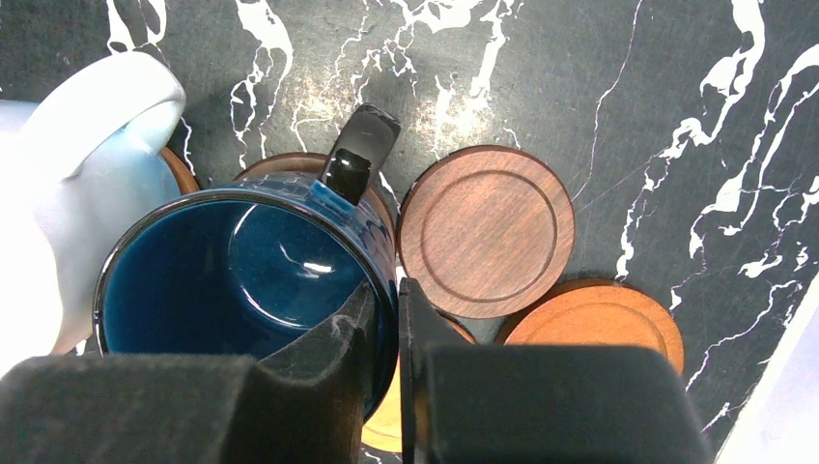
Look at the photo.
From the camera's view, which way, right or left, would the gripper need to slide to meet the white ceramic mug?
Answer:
left
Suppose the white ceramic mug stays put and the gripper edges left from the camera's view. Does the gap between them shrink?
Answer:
yes
